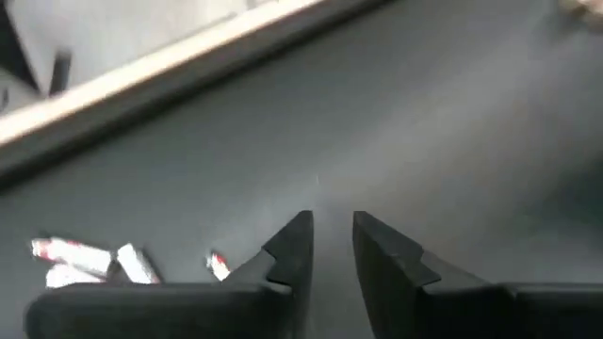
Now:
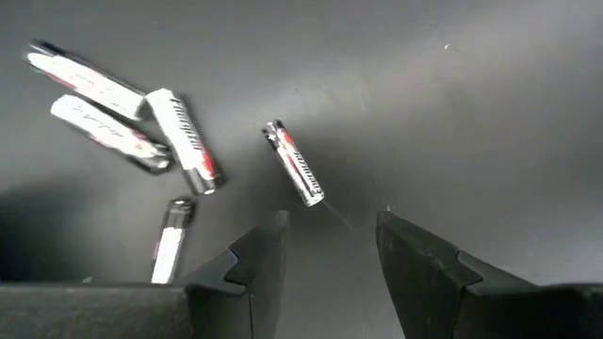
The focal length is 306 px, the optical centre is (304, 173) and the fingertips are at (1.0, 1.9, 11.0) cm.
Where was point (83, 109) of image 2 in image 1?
[70, 276]
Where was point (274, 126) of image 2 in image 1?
[210, 255]
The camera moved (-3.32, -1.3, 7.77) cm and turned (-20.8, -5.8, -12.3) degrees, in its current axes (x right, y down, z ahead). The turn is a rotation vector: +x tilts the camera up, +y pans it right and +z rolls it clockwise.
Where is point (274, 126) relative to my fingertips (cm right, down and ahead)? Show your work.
Match in image 1: (210, 255)
Lens distortion: small
Corrected for the turn = (210, 255) rotated by (20.8, 5.8, 12.3) degrees = (242, 124)
Disparity in x = 242 - 274 = -32 px
Pixels from centre = 242 - 304 = -62 px
Depth = (focal length * move right - pixels from centre * move ahead) / disparity = (306 * (-3.32) - (-62) * 7.77) / (-32) = (-1015.92 - (-481.74)) / (-32) = -534.18 / (-32) = 16.7 cm
Right of the camera = (x - centre x) * depth / focal length = (274 - 304) * 16.7 / 306 = -1.6 cm
Down from the camera = (y - centre y) * depth / focal length = (126 - 173) * 16.7 / 306 = -2.6 cm
Offset = (right, down, depth) - fingertips = (-1.6, -2.6, 16.7) - (1.0, 1.9, 11.0) = (-2.6, -4.5, 5.7) cm
Between the fingers? no
